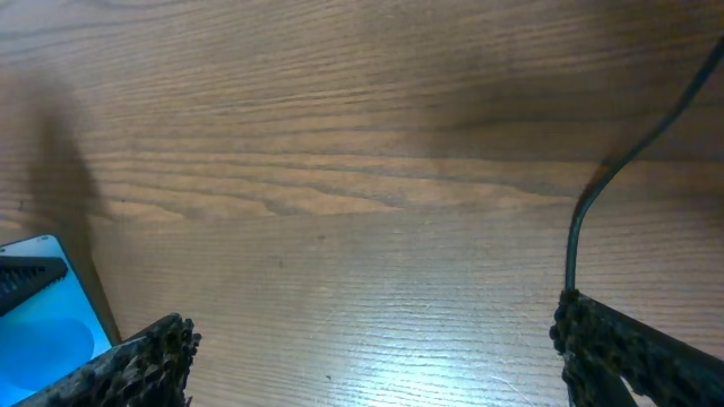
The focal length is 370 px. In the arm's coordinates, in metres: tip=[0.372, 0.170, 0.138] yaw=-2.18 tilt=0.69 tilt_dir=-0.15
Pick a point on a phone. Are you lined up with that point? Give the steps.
Phone: at (53, 337)
Going straight down, the gripper lands at: (438, 296)
Gap right in the image ≈ -0.298 m
Gap up in the image ≈ -0.040 m
Image right, in the arm's axes = (cos(yaw), sin(yaw)) = (cos(-2.18), sin(-2.18)) = (-0.572, -0.820)
Image up, in the arm's axes = (-sin(yaw), cos(yaw)) = (0.820, -0.572)
Move = gap right × image right + gap up × image up = -0.298 × (-0.572, -0.820) + (-0.040) × (0.820, -0.572) = (0.138, 0.267) m
Target = tip + move = (0.372, 0.170) + (0.138, 0.267) = (0.510, 0.437) m
Distance to move = √(0.138² + 0.267²) = 0.301 m
Lined up (within 0.02 m)? 0.301 ≥ 0.02, so no
